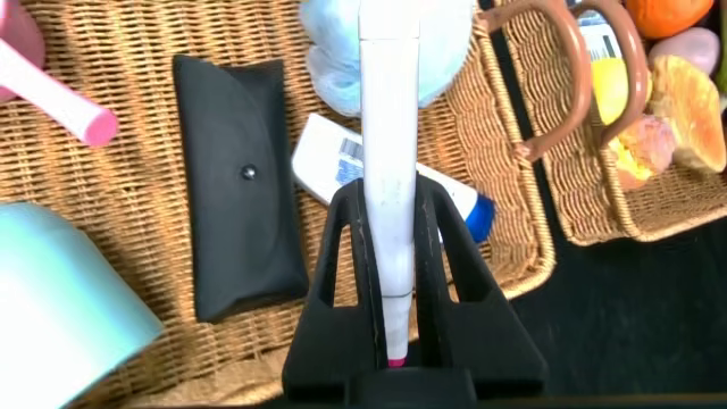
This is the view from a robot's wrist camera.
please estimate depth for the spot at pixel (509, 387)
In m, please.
0.067 m
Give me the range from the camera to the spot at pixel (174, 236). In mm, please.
253 mm
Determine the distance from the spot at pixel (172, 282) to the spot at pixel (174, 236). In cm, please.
3.1 cm
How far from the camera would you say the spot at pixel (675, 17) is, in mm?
392 mm
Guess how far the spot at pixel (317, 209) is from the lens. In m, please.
0.286 m
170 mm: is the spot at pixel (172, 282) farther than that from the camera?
yes
